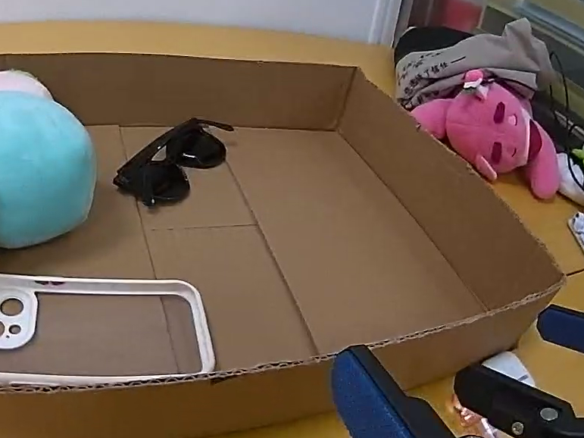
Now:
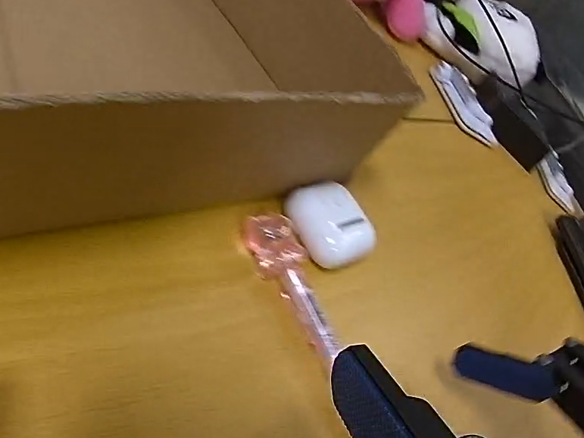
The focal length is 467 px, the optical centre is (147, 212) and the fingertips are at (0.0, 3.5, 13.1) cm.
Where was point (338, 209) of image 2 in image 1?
[510, 372]
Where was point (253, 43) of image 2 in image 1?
[442, 246]
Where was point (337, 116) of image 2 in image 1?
[516, 318]
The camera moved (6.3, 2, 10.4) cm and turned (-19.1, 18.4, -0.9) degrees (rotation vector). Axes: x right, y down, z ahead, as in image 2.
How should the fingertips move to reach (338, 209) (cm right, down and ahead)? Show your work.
Same point in image 1: (510, 372)
Lens distortion: too large to triangulate
Depth ≈ 21.6 cm
Right of the camera ≈ 9.4 cm
Down from the camera ≈ -0.2 cm
Offset = (right, down, depth) - fingertips = (9.4, -0.2, 21.6) - (0.0, 3.5, 13.1) = (9.4, -3.7, 8.5) cm
Is that point where the fingertips would close? no
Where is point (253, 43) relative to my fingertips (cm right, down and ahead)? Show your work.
Same point in image 1: (442, 246)
Lens distortion: too large to triangulate
Depth ≈ 31.0 cm
Right of the camera ≈ 7.5 cm
Down from the camera ≈ -12.0 cm
Offset = (right, down, depth) - fingertips = (7.5, -12.0, 31.0) - (0.0, 3.5, 13.1) = (7.5, -15.5, 17.9) cm
Is that point where the fingertips would close? no
